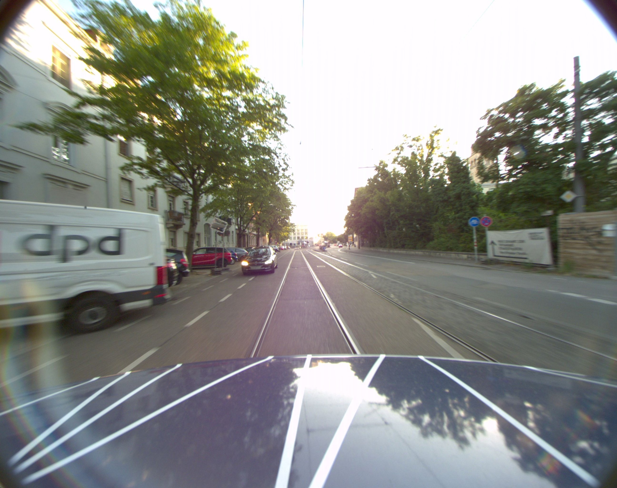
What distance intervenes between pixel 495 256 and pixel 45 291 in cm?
1825

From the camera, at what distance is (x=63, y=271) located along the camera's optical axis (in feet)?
13.5

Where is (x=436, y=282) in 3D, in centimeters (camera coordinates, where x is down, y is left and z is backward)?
(145, -507, -863)

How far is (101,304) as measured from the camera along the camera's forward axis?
461 centimetres

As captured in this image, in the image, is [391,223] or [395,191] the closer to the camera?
[395,191]

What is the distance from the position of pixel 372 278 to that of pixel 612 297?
264 inches

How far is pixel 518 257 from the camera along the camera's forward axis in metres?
11.5

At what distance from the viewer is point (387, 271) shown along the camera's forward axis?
1201 cm

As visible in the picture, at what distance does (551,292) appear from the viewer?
666cm

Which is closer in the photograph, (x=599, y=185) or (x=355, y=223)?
(x=599, y=185)

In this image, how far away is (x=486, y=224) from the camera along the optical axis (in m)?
12.9

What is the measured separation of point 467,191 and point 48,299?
21931mm

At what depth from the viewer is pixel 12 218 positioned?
12.5 ft

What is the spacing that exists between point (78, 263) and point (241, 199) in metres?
20.0

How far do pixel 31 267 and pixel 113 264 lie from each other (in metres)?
1.11

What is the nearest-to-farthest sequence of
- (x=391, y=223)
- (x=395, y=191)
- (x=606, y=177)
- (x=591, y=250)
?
(x=591, y=250), (x=606, y=177), (x=395, y=191), (x=391, y=223)

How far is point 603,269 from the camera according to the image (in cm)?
815

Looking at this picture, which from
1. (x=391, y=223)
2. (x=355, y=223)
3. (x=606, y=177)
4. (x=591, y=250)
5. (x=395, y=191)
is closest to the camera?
(x=591, y=250)

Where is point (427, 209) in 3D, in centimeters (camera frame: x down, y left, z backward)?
(-373, -1188, -2191)

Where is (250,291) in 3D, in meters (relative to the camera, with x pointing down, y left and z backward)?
(1.72, 2.30, -8.40)

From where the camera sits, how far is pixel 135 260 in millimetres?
4792

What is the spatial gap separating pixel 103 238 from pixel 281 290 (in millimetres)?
5270

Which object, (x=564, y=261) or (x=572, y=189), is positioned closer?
(x=564, y=261)
